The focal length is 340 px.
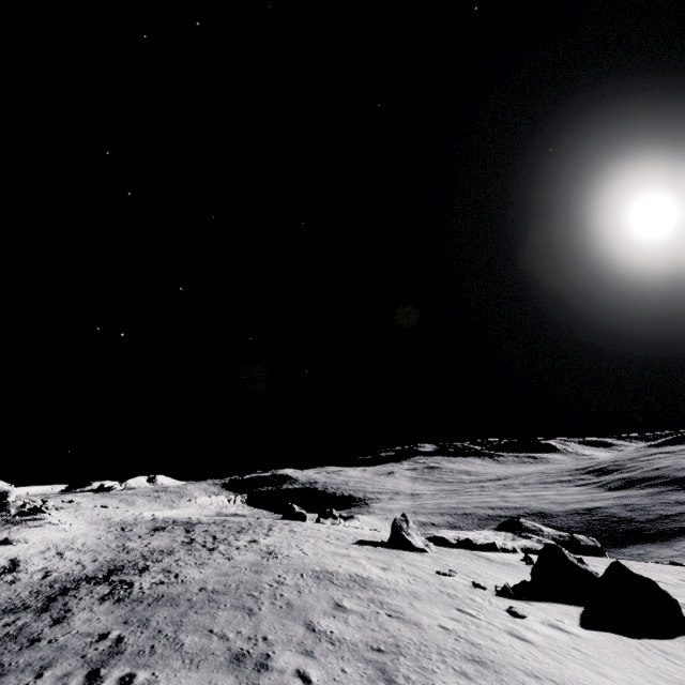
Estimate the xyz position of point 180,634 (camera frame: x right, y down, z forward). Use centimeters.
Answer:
(-531, 955, 1122)

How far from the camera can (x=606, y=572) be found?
1781 centimetres

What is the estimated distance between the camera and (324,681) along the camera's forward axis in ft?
27.8

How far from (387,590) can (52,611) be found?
47.4ft

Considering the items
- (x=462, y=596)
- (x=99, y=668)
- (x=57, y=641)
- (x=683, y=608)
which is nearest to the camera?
(x=99, y=668)

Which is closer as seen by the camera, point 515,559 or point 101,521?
point 515,559

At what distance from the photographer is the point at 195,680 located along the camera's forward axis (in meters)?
8.65

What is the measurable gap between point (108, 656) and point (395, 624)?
894cm

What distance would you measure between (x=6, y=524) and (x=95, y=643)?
33.0m

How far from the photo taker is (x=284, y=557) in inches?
806

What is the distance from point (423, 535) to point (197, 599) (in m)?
32.6

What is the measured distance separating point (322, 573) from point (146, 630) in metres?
8.25

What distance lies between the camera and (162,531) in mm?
34750

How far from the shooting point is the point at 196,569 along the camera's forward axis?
18984 mm

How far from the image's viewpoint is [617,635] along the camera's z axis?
13773mm

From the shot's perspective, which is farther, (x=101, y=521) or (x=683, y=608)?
(x=101, y=521)

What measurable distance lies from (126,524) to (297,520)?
19.6 metres

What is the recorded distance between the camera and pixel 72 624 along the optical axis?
1294cm

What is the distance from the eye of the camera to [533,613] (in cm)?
1483

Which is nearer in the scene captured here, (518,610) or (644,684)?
(644,684)

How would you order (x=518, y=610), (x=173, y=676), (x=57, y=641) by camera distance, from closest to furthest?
(x=173, y=676), (x=57, y=641), (x=518, y=610)

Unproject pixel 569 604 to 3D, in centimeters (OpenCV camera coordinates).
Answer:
(1164, 1339, 1753)

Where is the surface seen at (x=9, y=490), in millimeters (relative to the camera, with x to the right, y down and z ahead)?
(-37934, 16866, 38969)
